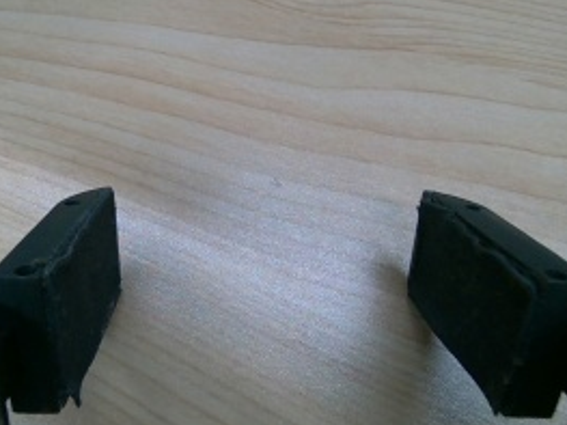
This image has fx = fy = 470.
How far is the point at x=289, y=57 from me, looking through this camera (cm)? About 14.4 cm.
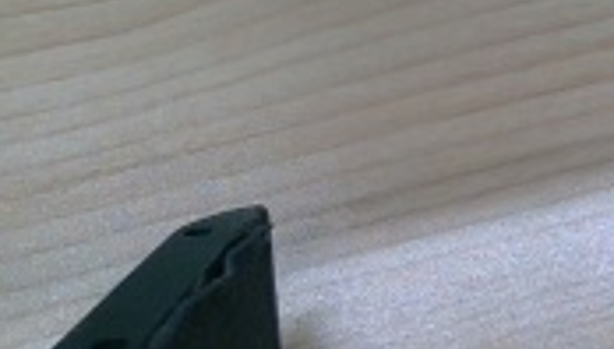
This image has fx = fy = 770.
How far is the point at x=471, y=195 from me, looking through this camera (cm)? About 11.5 cm.
